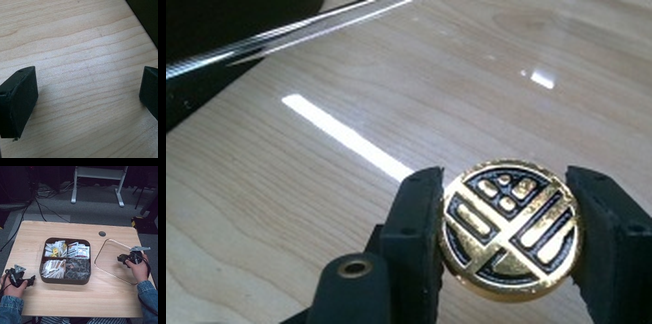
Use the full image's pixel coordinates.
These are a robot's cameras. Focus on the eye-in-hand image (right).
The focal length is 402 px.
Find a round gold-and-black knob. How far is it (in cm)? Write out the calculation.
Position in the image: (509, 229)
Opposite edges: (512, 161), (512, 301)
Apparent size = 301 - 161 = 140 px
Actual size ≈ 3.1 cm
Depth = focal length * actual size / apparent size = 402 * 3.1 / 140 = 8.9 cm
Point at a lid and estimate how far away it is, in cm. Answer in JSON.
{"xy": [632, 67], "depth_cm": 18.9}
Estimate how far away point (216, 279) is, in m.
0.150
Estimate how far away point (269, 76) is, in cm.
20.7
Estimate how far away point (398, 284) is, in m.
0.071
